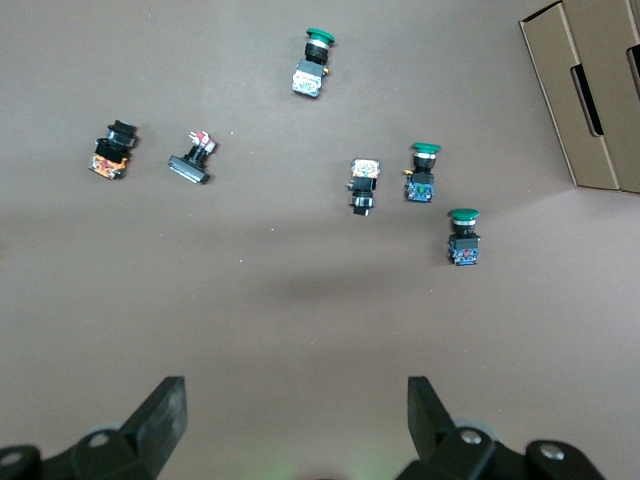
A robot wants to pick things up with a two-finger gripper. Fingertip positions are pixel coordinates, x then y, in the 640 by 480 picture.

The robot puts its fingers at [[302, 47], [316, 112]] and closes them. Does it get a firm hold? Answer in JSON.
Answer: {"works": false, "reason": "blocked"}

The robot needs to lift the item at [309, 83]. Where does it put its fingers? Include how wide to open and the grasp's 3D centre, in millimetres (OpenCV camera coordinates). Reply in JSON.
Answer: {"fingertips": [[288, 72], [328, 87]], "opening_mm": 56, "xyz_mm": [-18, -216, 514]}

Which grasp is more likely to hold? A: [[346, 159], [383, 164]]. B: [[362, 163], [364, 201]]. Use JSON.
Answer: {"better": "A", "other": "too_narrow"}

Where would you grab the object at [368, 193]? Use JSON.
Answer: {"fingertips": [[342, 187], [380, 188]]}

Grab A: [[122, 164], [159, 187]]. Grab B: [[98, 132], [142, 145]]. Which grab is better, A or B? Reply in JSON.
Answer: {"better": "B", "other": "finger_hits_object"}

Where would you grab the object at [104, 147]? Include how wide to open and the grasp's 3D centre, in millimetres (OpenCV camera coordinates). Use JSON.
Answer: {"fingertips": [[88, 136], [143, 166]], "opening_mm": 82, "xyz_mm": [-284, -125, 530]}

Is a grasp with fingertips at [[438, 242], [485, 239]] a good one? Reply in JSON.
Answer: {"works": true}

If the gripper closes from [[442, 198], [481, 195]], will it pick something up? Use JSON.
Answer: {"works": false, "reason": "misses"}

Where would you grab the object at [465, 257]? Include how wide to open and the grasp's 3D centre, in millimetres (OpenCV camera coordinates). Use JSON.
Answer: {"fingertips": [[442, 237], [481, 235]], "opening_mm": 59, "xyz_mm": [205, -8, 568]}

